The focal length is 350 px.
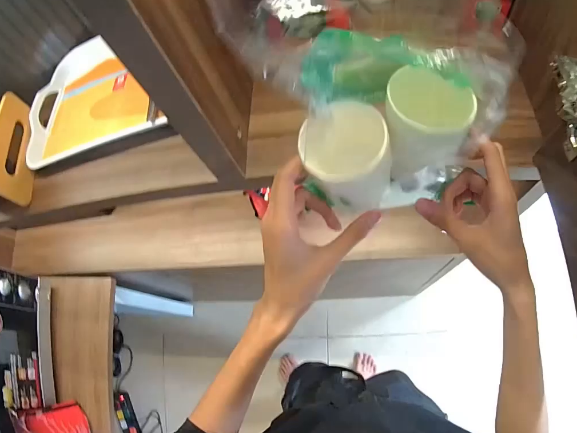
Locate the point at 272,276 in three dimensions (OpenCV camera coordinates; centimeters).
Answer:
(-1.4, 5.3, 30.9)

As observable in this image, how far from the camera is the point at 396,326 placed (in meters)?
1.439

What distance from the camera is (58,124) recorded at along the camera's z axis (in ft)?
1.905

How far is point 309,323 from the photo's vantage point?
1.455m

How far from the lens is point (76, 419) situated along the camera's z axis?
70.6cm

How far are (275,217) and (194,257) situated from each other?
63.7 cm

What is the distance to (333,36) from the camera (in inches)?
8.42

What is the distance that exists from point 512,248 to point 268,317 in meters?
0.230

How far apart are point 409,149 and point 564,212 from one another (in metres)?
0.191

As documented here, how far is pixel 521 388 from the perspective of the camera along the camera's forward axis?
276 millimetres

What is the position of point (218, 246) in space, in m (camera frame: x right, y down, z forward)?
(-0.177, 0.073, 0.869)

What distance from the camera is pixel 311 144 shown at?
0.272 meters

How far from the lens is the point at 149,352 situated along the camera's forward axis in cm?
155.3

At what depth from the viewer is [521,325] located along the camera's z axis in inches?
10.53

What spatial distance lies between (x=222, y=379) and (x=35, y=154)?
480 millimetres

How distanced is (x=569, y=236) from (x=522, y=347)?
4.99 inches

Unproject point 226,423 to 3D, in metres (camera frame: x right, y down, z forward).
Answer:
(-0.074, 0.226, 0.335)
